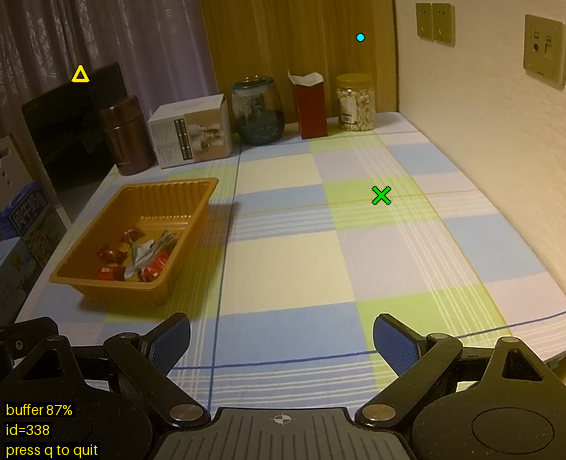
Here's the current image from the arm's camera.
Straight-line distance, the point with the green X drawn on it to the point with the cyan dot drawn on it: 19.7 in.
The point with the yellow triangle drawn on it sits 55.3 in from the camera.
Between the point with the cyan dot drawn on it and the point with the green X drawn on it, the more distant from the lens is the point with the cyan dot drawn on it.
